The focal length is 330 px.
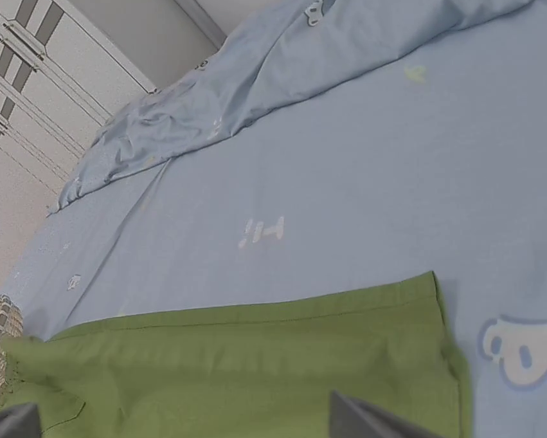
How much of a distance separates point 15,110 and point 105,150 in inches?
50.05

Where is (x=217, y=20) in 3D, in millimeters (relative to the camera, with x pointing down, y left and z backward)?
(-938, 217, -1439)

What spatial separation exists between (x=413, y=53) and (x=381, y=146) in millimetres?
163

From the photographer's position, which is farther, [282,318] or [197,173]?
[197,173]

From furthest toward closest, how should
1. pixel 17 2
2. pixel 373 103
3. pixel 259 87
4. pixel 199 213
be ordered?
1. pixel 17 2
2. pixel 259 87
3. pixel 199 213
4. pixel 373 103

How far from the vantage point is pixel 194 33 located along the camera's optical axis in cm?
142.2

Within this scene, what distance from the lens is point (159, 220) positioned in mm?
461

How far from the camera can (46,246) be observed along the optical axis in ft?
2.68

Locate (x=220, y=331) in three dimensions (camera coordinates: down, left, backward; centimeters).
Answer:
(8.4, 3.8, -24.0)

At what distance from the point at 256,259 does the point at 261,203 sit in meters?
0.07

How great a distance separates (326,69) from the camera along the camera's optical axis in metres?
0.42

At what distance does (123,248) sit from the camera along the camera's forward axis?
47.1cm

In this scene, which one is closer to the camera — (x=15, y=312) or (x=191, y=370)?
(x=191, y=370)

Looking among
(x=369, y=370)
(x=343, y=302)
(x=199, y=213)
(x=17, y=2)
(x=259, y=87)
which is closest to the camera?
(x=369, y=370)

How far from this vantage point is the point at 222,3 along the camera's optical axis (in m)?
1.37

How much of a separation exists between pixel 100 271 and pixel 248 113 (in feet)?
1.10

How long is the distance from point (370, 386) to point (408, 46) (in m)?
0.37

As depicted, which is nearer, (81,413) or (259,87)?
(81,413)

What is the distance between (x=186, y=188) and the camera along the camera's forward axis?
48.2cm

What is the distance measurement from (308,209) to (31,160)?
231.1 centimetres

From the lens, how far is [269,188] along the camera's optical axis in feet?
1.17

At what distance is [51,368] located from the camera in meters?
0.26

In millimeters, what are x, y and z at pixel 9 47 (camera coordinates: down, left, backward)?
(-824, 1131, -1102)
